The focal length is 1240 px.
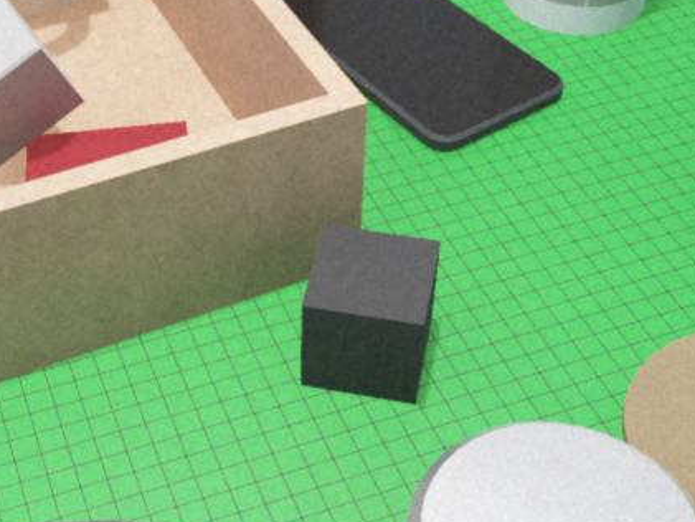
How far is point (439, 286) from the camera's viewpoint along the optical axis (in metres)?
0.463

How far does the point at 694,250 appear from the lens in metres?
0.481

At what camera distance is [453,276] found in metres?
0.467

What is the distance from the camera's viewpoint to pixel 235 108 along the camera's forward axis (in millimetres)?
523

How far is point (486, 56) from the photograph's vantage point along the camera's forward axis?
554 millimetres

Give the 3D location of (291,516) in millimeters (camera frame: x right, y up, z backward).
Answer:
(-18, -80, -388)

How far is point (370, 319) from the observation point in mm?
397

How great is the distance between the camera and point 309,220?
44.3 cm

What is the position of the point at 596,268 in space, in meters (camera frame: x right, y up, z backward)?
(0.093, -0.003, -0.472)

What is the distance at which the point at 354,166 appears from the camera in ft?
1.430

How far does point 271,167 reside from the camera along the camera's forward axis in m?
0.418

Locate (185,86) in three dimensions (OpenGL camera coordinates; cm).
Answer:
(-7.1, 7.7, -54.3)
